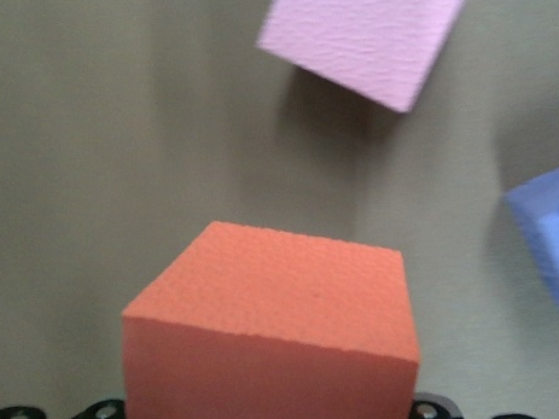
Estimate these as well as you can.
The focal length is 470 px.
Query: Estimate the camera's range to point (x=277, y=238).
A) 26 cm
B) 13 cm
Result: B
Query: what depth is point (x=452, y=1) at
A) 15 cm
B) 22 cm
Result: A
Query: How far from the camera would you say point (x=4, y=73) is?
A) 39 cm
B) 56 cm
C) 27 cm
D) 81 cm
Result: C
